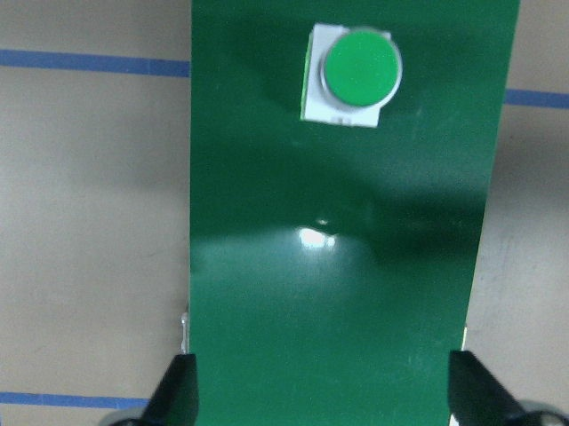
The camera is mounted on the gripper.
Between the point at x=393, y=69 and the point at x=372, y=160, the one closer to the camera is the point at x=393, y=69.
Seen from the camera, the point at x=442, y=100 lies at a depth of 8 inches.
The estimated distance from the point at x=372, y=160 to the point at x=393, y=69 is 2 inches.
